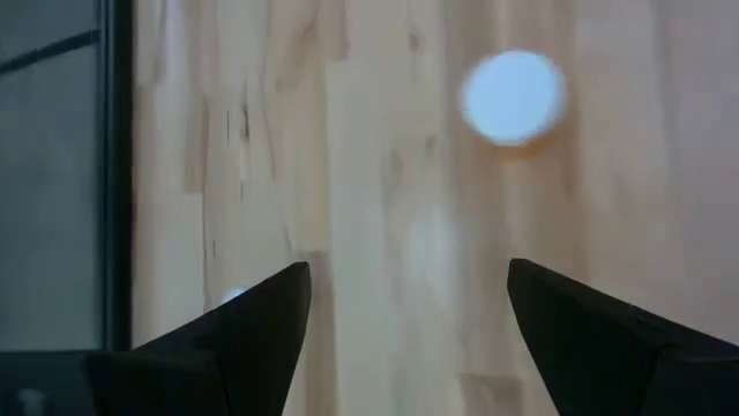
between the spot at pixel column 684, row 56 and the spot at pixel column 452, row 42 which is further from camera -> The farther one is the spot at pixel column 452, row 42.
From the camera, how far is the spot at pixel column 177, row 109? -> Looks like 14.2 inches.
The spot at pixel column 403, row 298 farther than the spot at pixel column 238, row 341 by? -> I'd say 7.9 inches.
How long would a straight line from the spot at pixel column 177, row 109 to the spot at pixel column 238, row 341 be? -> Estimated: 14.2 inches.
